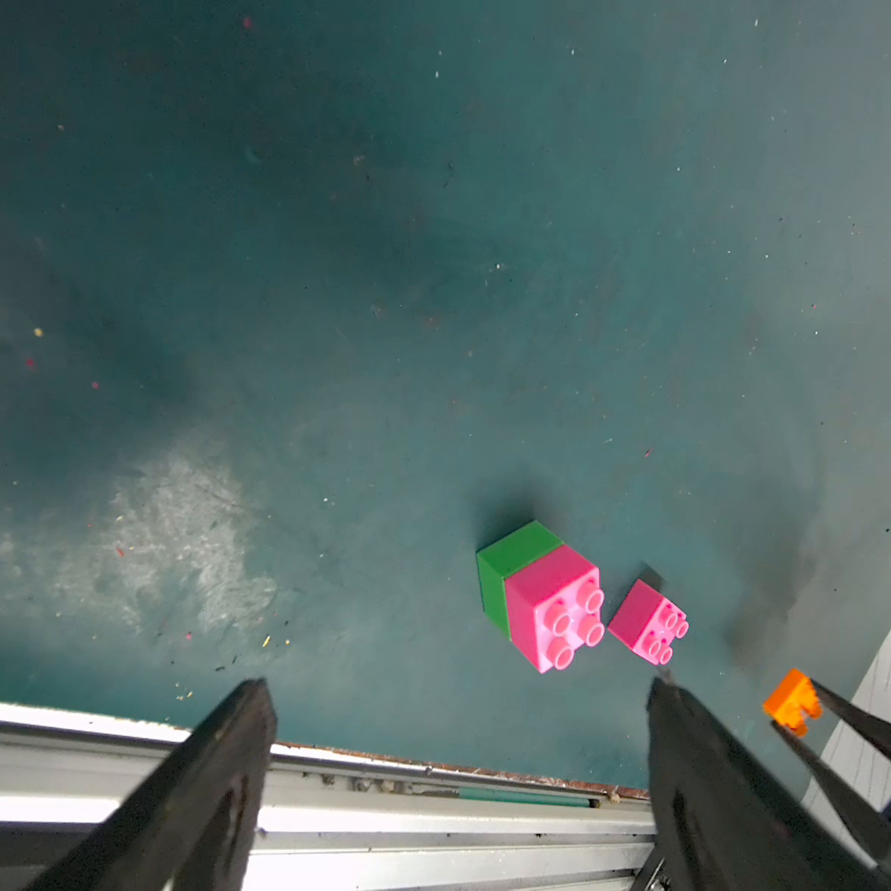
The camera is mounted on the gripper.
### Turn the picture a full 360 degrees. Is the magenta square brick seen at (647, 626) now to the right or left of the green brick seen at (503, 558)?
Right.

### If a line-scan sensor read this frame column by column starting from the left edge, which would it capture first, the green brick seen at (503, 558) or the magenta square brick seen at (647, 626)?
The green brick.

